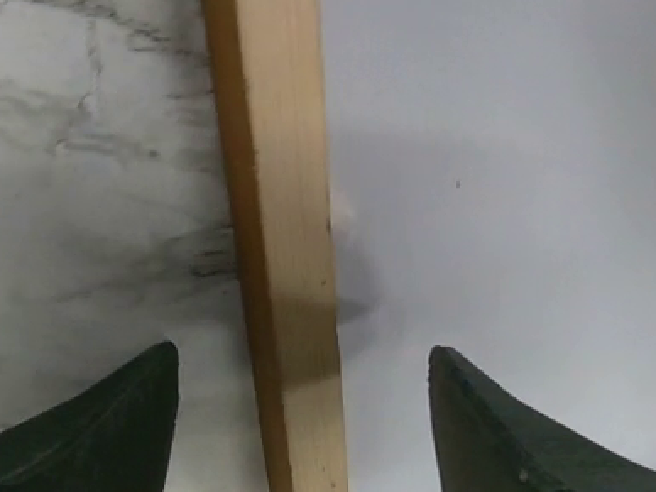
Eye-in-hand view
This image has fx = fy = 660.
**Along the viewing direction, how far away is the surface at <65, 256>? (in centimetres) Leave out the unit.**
13

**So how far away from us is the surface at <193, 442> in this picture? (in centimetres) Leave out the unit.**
16

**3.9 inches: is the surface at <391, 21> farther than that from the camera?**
yes

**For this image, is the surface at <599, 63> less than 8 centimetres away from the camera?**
no

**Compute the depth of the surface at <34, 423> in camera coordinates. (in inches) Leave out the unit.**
4

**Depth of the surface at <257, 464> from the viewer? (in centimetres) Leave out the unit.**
18

